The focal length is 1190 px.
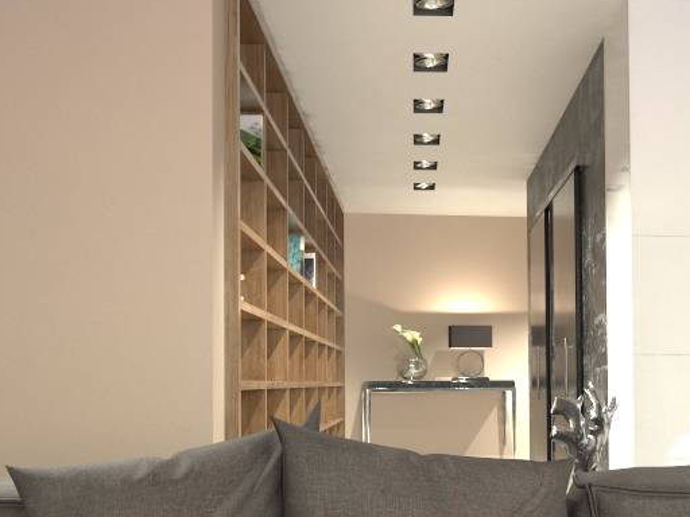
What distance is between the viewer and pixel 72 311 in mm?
4353

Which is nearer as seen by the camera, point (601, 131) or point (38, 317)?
point (38, 317)

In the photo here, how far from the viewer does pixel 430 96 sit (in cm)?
692

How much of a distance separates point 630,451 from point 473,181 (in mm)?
5020

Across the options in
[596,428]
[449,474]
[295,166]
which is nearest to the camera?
[449,474]

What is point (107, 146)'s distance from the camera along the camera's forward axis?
4.41 meters

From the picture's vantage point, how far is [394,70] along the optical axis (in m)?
6.37

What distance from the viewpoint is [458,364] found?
11286 millimetres

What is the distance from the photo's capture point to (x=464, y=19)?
17.9ft

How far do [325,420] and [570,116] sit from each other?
339 centimetres

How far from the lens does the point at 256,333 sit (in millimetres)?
5537

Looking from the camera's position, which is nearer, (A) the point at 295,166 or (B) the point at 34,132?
(B) the point at 34,132

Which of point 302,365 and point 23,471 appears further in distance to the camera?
point 302,365

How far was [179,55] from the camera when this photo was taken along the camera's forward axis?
174 inches

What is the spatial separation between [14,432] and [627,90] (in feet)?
9.25

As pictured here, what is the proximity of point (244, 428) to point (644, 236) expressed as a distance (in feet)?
6.61

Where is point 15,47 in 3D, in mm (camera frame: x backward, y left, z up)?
(-4467, 1152, 740)

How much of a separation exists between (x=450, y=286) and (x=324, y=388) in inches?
112

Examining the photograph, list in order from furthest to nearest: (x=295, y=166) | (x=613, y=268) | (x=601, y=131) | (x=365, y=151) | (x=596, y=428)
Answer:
1. (x=365, y=151)
2. (x=295, y=166)
3. (x=601, y=131)
4. (x=613, y=268)
5. (x=596, y=428)

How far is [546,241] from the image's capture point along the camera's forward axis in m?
7.96

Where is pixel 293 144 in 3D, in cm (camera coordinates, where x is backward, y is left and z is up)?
(-750, 31, 70)

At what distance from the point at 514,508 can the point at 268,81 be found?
484 centimetres

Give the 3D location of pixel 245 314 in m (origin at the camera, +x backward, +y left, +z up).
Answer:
(-5.15, 0.42, -0.24)
